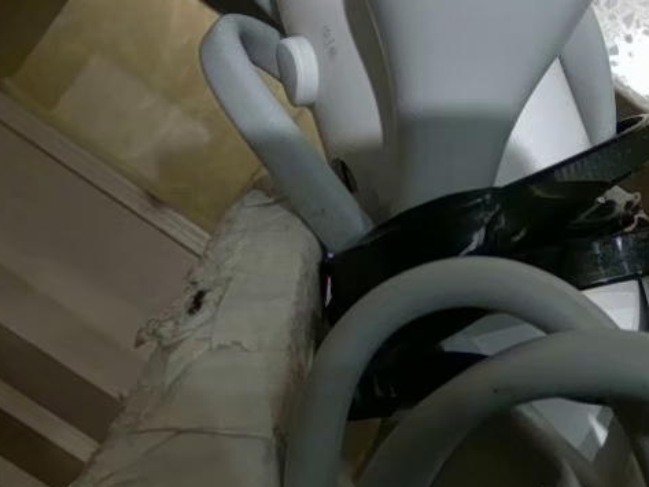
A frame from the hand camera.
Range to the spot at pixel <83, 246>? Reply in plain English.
Around 0.793 metres.
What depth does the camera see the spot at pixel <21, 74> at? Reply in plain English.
Its depth is about 0.795 metres.
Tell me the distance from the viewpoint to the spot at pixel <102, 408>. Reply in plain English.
About 0.783 metres from the camera.
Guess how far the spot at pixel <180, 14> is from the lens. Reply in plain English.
That's 0.813 metres.
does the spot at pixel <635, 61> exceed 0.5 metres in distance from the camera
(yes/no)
No.
